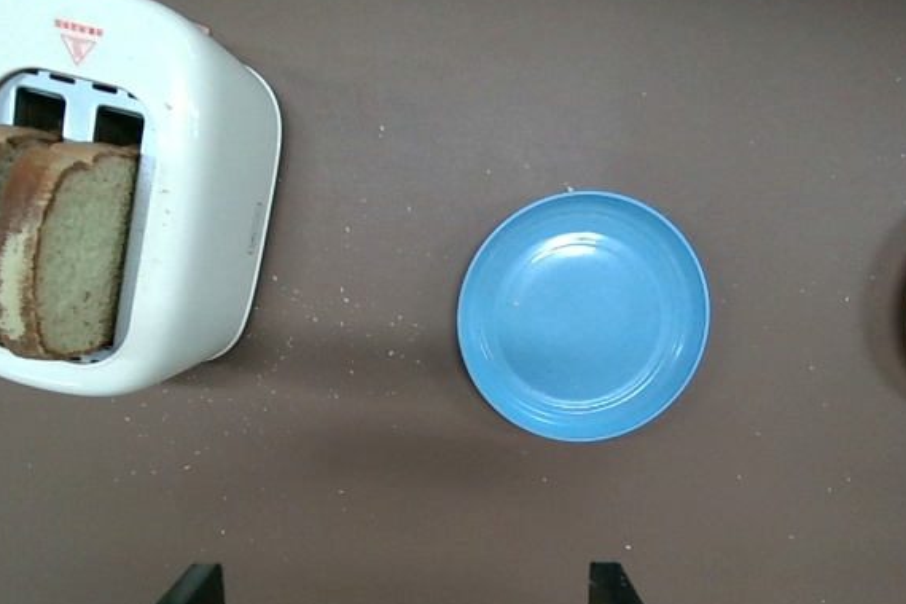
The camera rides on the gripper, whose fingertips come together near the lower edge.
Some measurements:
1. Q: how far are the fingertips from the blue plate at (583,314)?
roughly 36.6 cm
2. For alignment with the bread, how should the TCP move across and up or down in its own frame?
16.5 cm to the left / 9.7 cm up
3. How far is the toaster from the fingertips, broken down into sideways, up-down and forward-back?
12.5 cm to the left / 15.3 cm up / 17.7 cm forward
